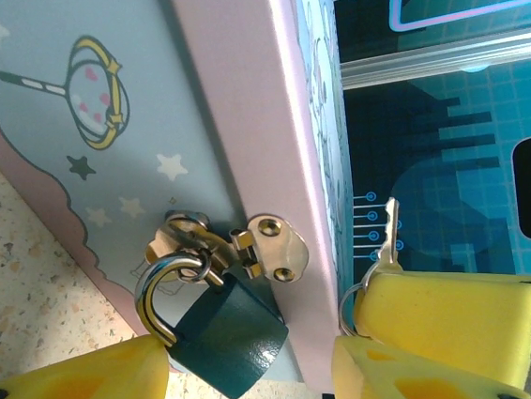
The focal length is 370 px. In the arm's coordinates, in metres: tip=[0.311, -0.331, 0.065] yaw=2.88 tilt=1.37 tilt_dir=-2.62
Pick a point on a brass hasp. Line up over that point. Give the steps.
Brass hasp: at (268, 249)
Spot straight below the gripper: (249, 353)
Gap right in the picture ≈ -0.015 m (measured in the arm's xy plane; from this camera angle, the point appears right of the landing spot)
Gap up in the picture ≈ 0.024 m
Picture right, in the arm's axes = (cos(yaw), sin(yaw)) = (cos(2.88), sin(2.88)) = (-0.966, 0.259)
Picture up, in the arm's axes = (-sin(yaw), cos(yaw)) = (-0.259, -0.966)
Move = gap right × picture right + gap up × picture up = -0.015 × (-0.966, 0.259) + 0.024 × (-0.259, -0.966) = (0.008, -0.027) m
New position = tip + move = (0.311, -0.331) + (0.008, -0.027) = (0.319, -0.358) m
Length of the move = √(0.008² + (-0.027)²) = 0.028 m
Lined up already (within 0.02 m)? 0.028 ≥ 0.02, so no
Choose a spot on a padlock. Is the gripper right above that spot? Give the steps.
Padlock: at (227, 337)
Spot straight below the gripper: (249, 353)
Gap right in the picture ≈ -0.007 m
Gap up in the picture ≈ 0.004 m
Picture right, in the arm's axes = (cos(yaw), sin(yaw)) = (cos(2.88), sin(2.88)) = (-0.966, 0.259)
Picture up, in the arm's axes = (-sin(yaw), cos(yaw)) = (-0.259, -0.966)
Move = gap right × picture right + gap up × picture up = -0.007 × (-0.966, 0.259) + 0.004 × (-0.259, -0.966) = (0.006, -0.006) m
New position = tip + move = (0.311, -0.331) + (0.006, -0.006) = (0.317, -0.337) m
Length of the move = √(0.006² + (-0.006)²) = 0.008 m
Lined up (within 0.02 m)? 0.008 < 0.02, so yes
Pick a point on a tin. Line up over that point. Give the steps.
Tin: at (68, 135)
Spot straight below the gripper: (249, 353)
Gap right in the picture ≈ -0.041 m
Gap up in the picture ≈ 0.045 m
Picture right, in the arm's axes = (cos(yaw), sin(yaw)) = (cos(2.88), sin(2.88)) = (-0.966, 0.259)
Picture up, in the arm's axes = (-sin(yaw), cos(yaw)) = (-0.259, -0.966)
Move = gap right × picture right + gap up × picture up = -0.041 × (-0.966, 0.259) + 0.045 × (-0.259, -0.966) = (0.028, -0.054) m
New position = tip + move = (0.311, -0.331) + (0.028, -0.054) = (0.339, -0.385) m
Length of the move = √(0.028² + (-0.054)²) = 0.061 m
Lined up already (within 0.02 m)? 0.061 ≥ 0.02, so no
